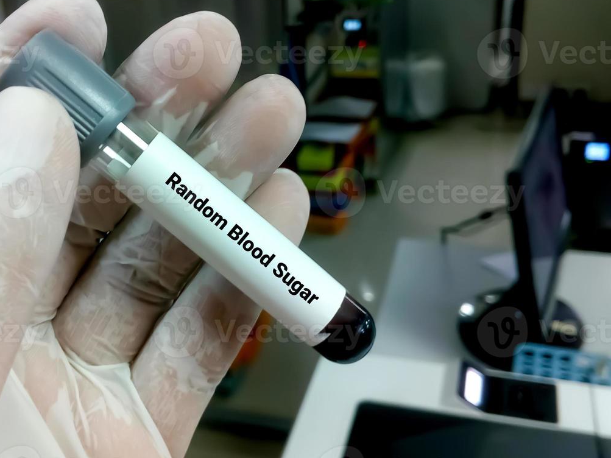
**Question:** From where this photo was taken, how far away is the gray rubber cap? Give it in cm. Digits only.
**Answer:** 14.7

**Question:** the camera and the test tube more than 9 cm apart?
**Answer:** yes

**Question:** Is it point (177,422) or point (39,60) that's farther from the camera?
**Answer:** point (177,422)

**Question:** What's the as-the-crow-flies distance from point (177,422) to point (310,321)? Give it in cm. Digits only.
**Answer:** 4.2

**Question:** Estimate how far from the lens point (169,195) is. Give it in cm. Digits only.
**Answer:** 14.9

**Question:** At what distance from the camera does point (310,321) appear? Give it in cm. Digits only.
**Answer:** 15.5

